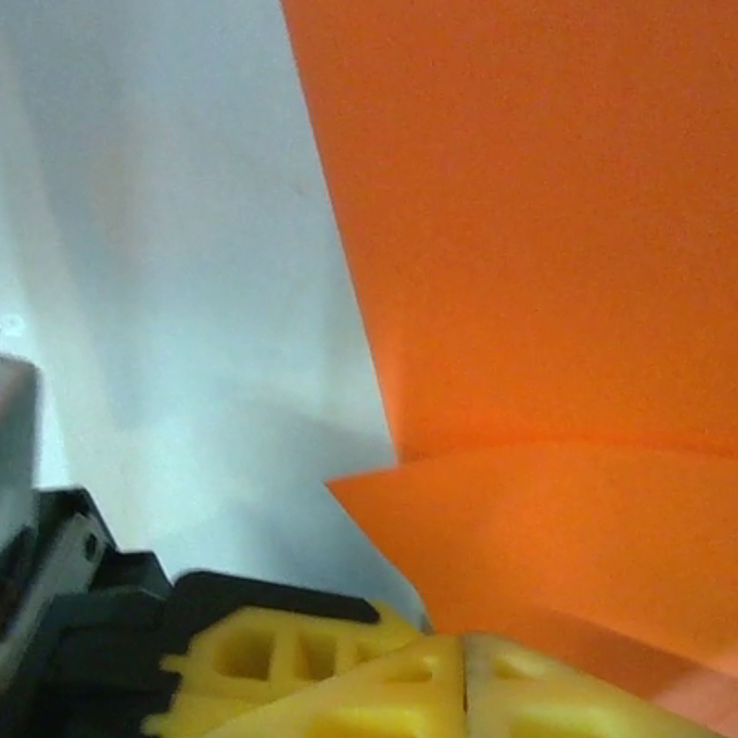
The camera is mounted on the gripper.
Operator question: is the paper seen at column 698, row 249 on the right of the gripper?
Yes
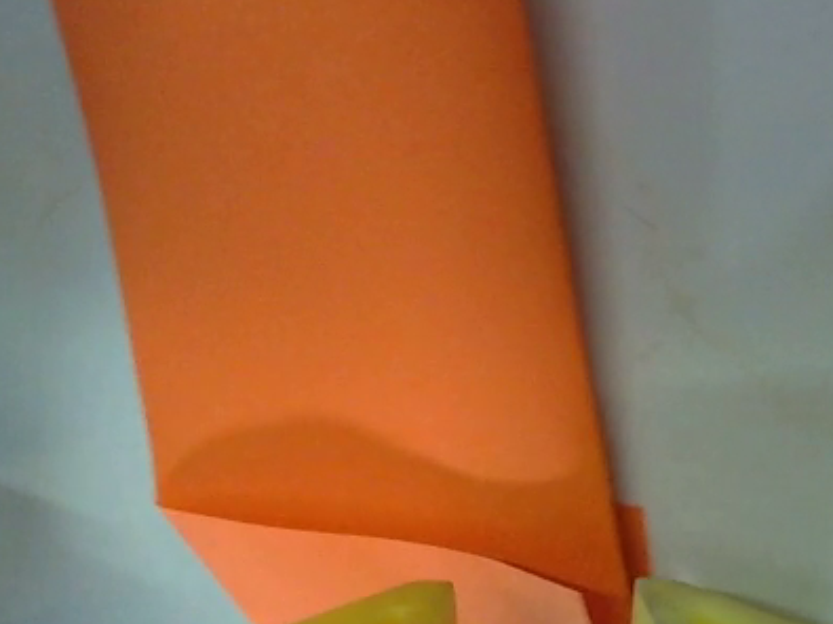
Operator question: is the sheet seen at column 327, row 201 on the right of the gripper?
No
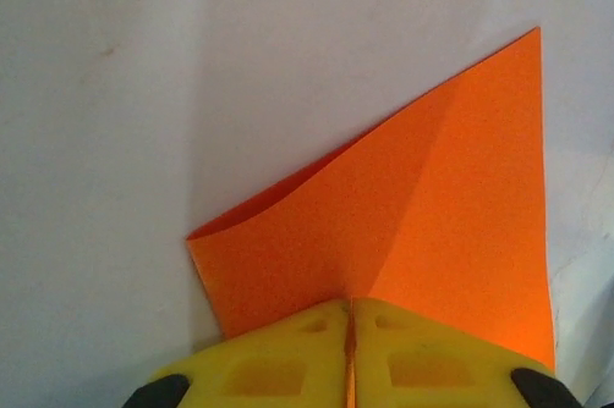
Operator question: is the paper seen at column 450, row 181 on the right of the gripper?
Yes
